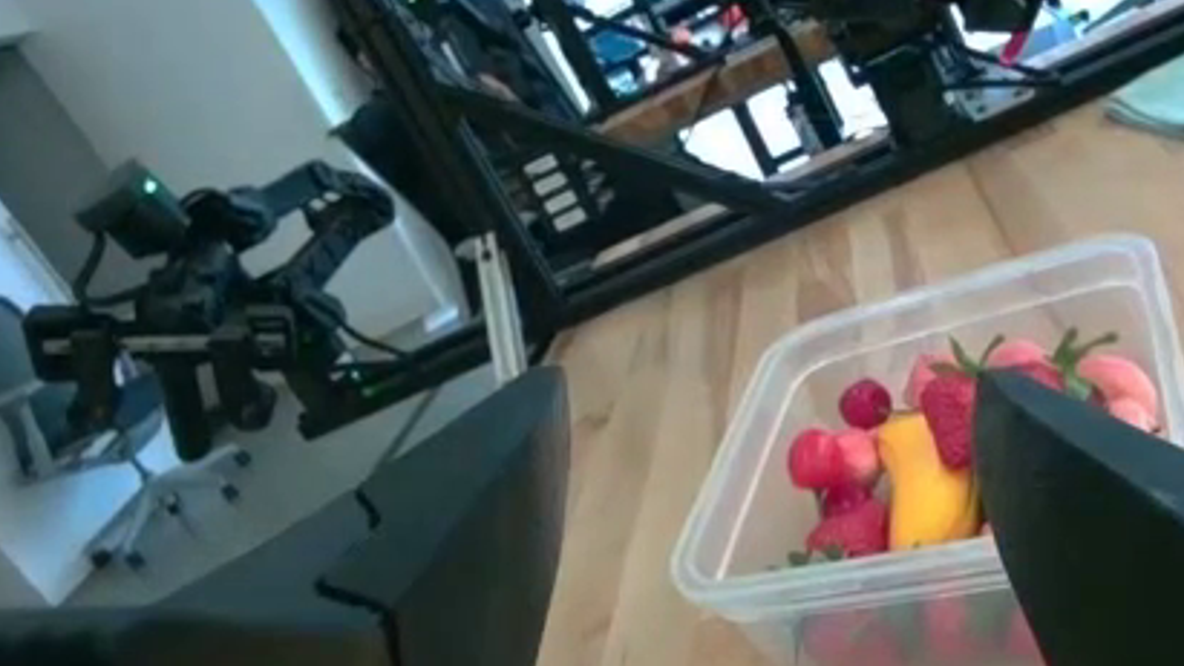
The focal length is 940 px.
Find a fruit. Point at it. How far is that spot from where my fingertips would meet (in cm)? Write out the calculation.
Where the fingertips would meet: pixel (801, 411), depth ~ 10.9 cm
Fruit: pixel (857, 534), depth ~ 34.8 cm
Forward = object depth - fingertip depth = 34.8 - 10.9 = 23.9 cm
Right of the fingertips ~ 4.4 cm
Down from the fingertips ~ 8.6 cm
Distance = sqrt(forward**2 + right**2 + down**2) = sqrt(23.9**2 + 4.4**2 + 8.6**2) = 25.8 cm
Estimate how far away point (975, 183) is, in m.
0.67
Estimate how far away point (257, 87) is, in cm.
360.6
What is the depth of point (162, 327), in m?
0.67
